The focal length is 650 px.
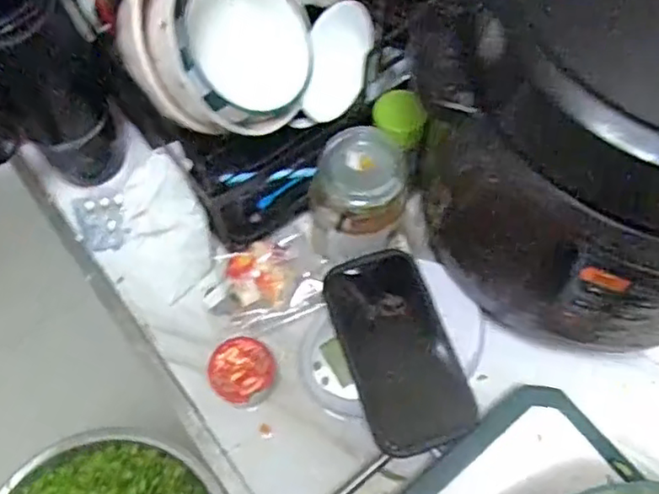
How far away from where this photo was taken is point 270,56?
63.9 centimetres

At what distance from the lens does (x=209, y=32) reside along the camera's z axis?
0.59 m

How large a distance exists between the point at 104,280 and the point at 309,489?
25.4 centimetres

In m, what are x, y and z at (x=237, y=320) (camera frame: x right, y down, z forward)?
(-0.079, 0.063, 0.551)

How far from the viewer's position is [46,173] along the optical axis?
1.965ft

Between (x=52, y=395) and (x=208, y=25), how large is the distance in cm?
115.6

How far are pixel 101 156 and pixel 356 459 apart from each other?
36.4 cm

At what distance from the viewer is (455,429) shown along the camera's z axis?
1.625 ft

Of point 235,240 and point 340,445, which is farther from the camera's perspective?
point 235,240

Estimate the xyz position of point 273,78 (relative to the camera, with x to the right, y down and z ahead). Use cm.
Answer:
(-5.6, -16.9, 64.9)

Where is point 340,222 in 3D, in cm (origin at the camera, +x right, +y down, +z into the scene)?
(0.8, -1.9, 50.6)

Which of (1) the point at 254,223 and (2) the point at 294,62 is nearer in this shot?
(1) the point at 254,223

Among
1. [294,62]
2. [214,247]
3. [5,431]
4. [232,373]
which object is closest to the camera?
[232,373]

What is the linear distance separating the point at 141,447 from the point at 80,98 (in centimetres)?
38.7

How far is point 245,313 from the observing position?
553mm

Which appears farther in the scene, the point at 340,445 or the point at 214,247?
the point at 214,247

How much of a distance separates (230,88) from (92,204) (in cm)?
17.0

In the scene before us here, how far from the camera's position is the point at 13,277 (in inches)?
57.32

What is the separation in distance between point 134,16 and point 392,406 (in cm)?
35.5

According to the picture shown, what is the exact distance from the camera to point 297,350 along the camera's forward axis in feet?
1.80

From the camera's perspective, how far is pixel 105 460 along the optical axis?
703mm

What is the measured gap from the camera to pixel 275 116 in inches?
21.79

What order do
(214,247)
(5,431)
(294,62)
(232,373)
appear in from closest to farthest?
(232,373)
(214,247)
(294,62)
(5,431)
